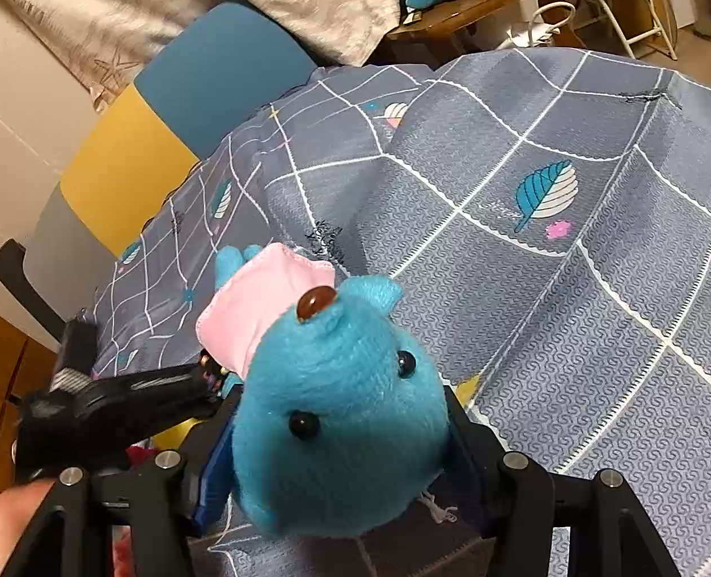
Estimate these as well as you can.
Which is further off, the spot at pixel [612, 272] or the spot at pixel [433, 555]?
the spot at pixel [612, 272]
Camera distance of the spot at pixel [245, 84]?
70.4 cm
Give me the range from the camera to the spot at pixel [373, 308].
9.0 cm
